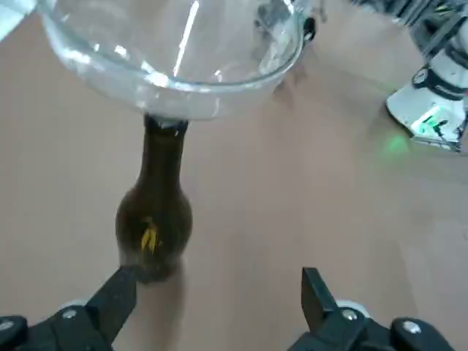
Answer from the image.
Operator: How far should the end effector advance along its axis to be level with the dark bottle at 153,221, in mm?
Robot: About 103 millimetres.
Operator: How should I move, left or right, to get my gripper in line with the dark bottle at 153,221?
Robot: Left.
